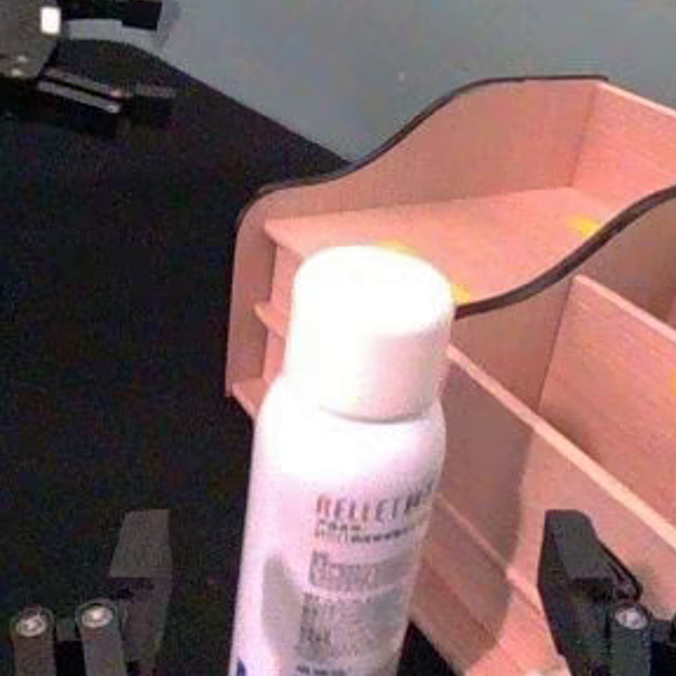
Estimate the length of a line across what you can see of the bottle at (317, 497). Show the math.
Real size ≈ 4.2 cm
Endpoints: (249, 490), (429, 509)
Apparent size = sqrt((429 - 249)^2 + (509 - 490)^2) = 181 px
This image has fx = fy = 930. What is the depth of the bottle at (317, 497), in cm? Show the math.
Distance from the camera = focal length * real size / apparent size = 930 * 4.2 / 181 = 21.6 cm
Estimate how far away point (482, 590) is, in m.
0.289
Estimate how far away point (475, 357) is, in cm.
30.3
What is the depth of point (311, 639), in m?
0.217
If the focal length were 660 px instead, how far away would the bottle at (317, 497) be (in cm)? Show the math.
Distance from the camera = focal length * real size / apparent size = 660 * 4.2 / 181 = 15.3 cm
